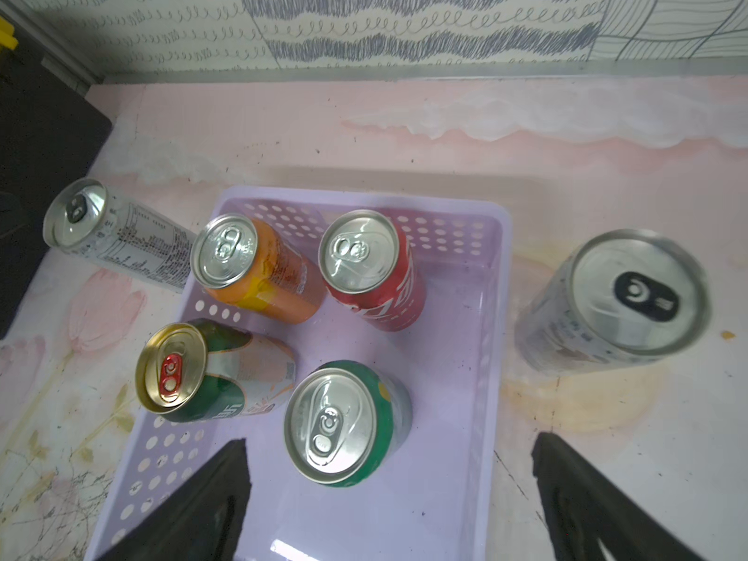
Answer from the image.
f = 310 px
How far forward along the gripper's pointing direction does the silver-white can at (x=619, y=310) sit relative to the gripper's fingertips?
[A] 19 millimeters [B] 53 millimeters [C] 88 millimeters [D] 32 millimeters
B
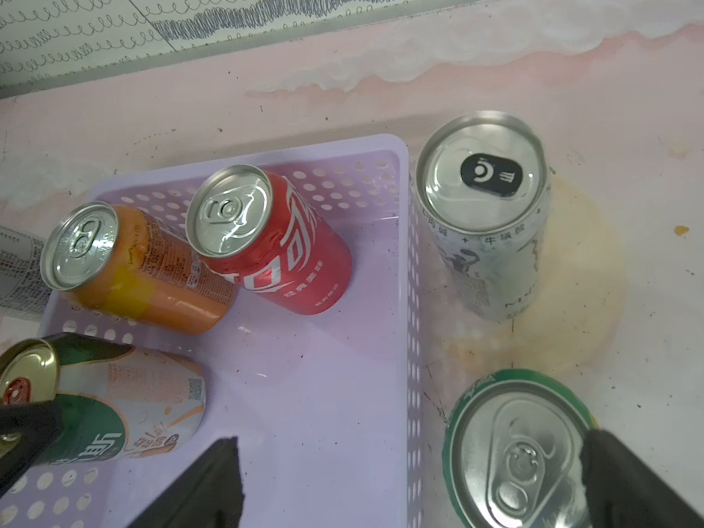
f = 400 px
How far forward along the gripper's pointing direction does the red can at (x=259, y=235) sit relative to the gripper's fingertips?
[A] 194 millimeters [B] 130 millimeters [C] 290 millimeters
B
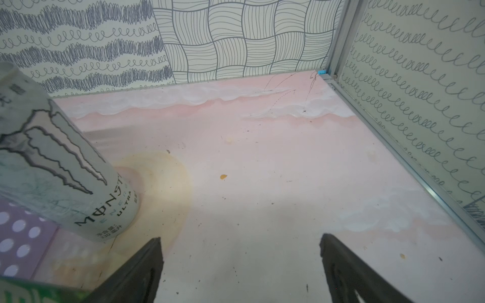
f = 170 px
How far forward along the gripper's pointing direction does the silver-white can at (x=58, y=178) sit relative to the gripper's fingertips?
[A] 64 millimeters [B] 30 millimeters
B
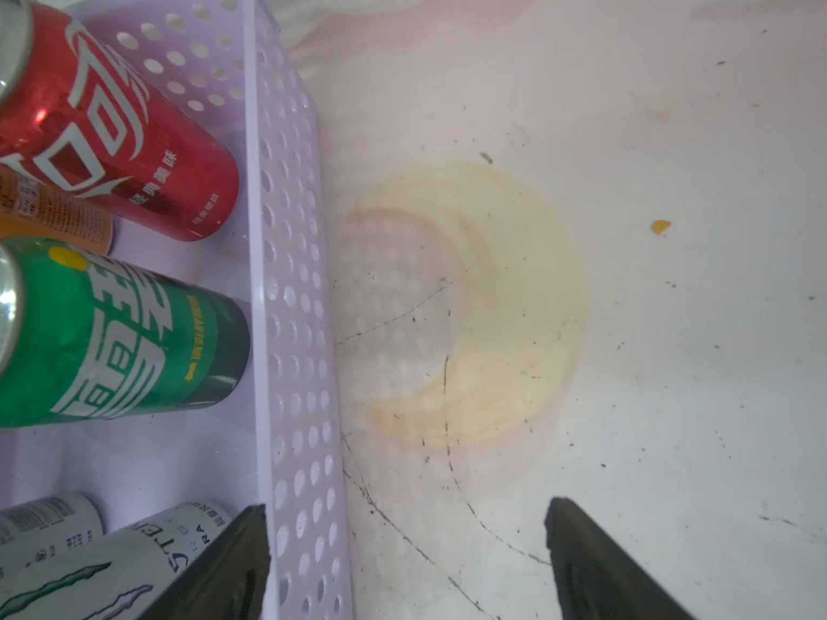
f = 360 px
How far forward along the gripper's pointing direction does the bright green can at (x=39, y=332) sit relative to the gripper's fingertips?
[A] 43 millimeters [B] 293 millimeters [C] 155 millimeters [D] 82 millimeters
A
